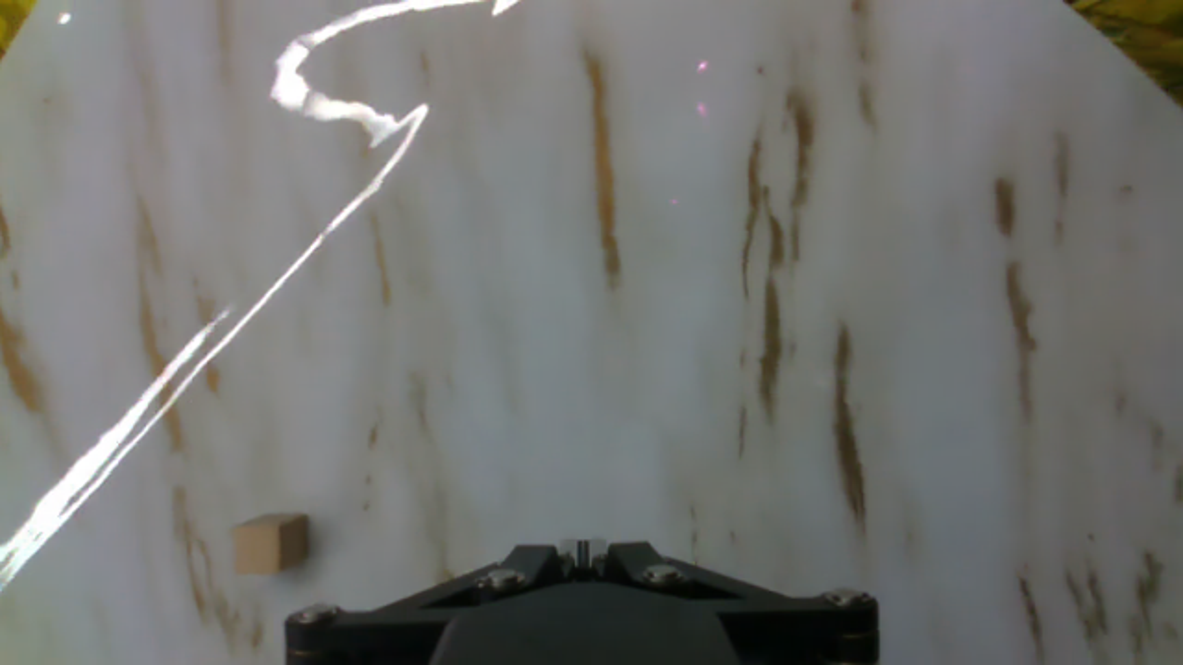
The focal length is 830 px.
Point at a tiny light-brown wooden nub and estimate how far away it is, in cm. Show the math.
Pixel: (268, 536)
Edge pixels: (270, 514), (270, 573)
Apparent span = 573 - 514 = 59 px
Physical span ≈ 2.2 cm
Distance from the camera = focal length * physical span / apparent span = 830 * 2.2 / 59 = 30.9 cm
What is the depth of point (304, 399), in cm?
34.1
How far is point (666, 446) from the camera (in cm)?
31.0
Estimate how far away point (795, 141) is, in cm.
30.1
